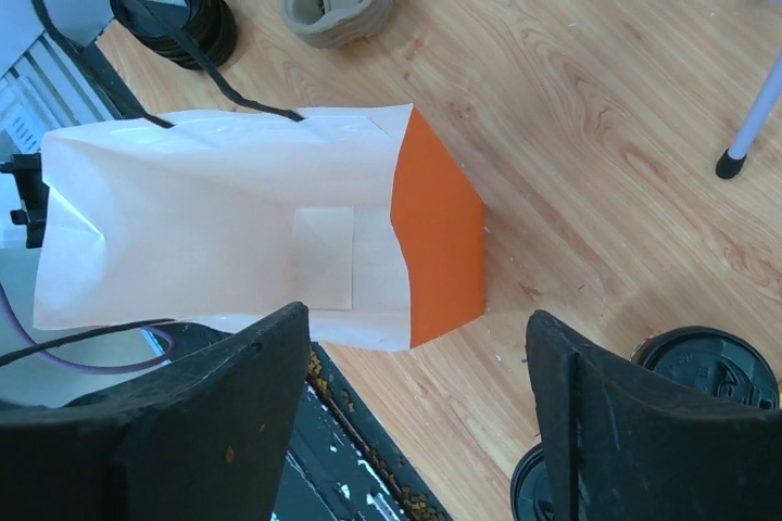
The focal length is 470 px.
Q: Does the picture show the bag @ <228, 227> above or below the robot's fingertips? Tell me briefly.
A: The bag @ <228, 227> appears above the robot's fingertips in the picture.
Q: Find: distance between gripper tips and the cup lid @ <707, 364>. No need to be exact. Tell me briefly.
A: 251 mm away.
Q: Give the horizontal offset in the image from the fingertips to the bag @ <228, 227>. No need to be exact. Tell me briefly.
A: 108 mm to the left.
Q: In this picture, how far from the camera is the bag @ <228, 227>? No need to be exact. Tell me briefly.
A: 255 mm, roughly.
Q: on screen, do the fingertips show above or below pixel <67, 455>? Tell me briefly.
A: In the shot, the fingertips are above pixel <67, 455>.
